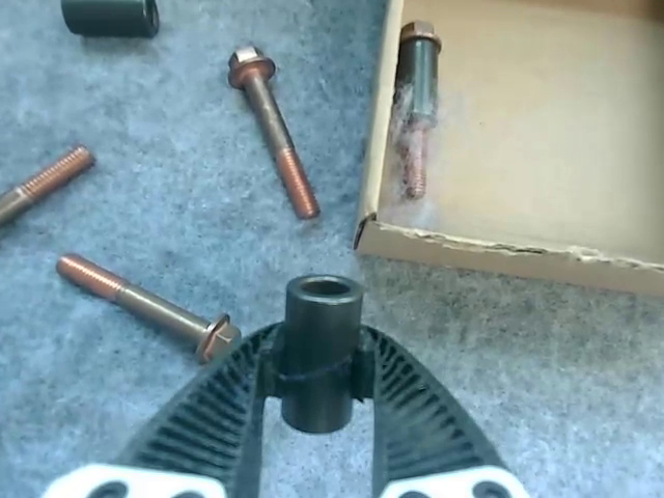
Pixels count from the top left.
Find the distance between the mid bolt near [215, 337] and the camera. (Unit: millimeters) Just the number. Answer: 170
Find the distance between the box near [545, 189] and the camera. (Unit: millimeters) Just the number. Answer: 203
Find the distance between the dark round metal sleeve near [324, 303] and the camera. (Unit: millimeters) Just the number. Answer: 109
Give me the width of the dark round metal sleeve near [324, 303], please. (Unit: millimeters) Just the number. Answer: 17
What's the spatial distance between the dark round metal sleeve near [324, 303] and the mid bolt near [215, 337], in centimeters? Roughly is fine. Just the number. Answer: 8
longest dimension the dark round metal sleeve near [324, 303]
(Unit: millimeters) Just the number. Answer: 39
